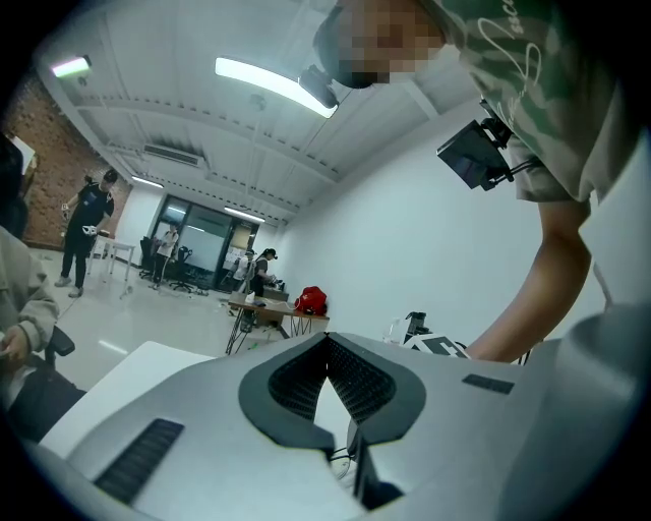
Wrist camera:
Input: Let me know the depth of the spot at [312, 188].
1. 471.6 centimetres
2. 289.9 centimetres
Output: 2.
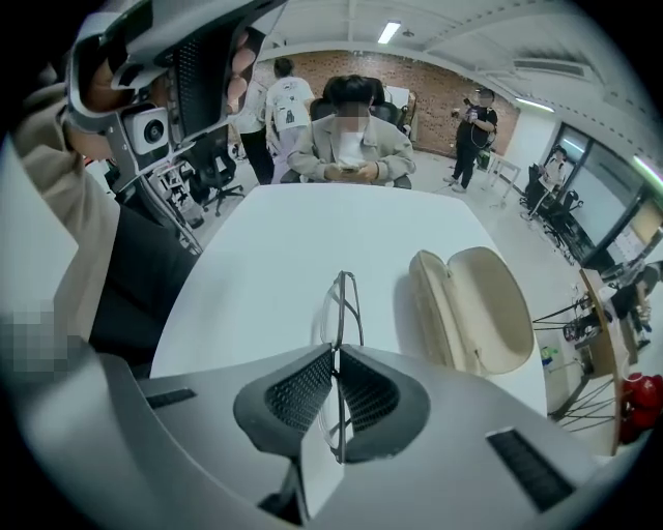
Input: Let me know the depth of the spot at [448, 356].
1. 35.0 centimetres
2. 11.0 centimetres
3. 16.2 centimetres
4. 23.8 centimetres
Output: 2.
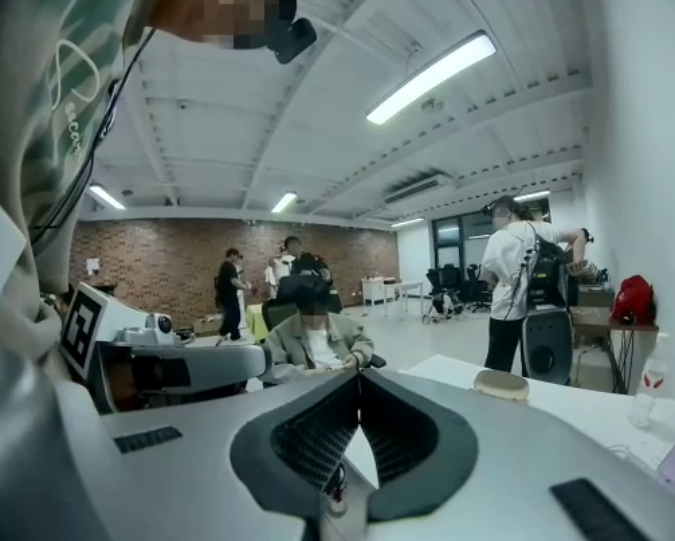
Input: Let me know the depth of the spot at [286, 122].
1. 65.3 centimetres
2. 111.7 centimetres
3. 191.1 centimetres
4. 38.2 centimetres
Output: 3.
